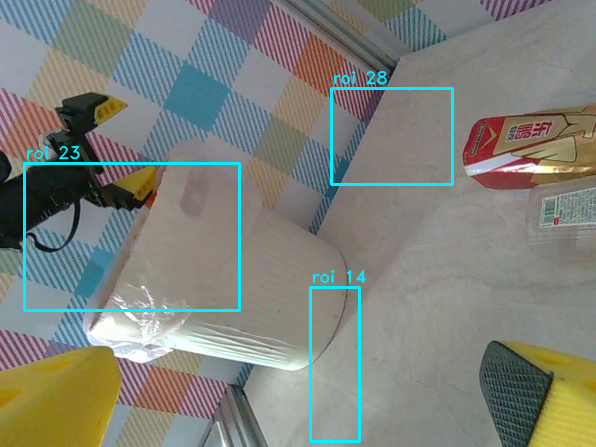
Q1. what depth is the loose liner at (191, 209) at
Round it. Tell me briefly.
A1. 42 centimeters, roughly.

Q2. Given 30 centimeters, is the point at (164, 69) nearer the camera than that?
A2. No

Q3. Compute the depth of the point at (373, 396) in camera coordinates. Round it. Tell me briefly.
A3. Maybe 42 centimeters.

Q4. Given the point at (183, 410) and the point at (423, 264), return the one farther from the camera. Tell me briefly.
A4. It's the point at (183, 410).

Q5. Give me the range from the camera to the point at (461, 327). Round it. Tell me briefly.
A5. About 37 centimeters.

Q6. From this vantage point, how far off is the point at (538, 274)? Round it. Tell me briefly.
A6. 32 centimeters.

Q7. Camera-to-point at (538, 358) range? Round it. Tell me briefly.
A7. Roughly 8 centimeters from the viewpoint.

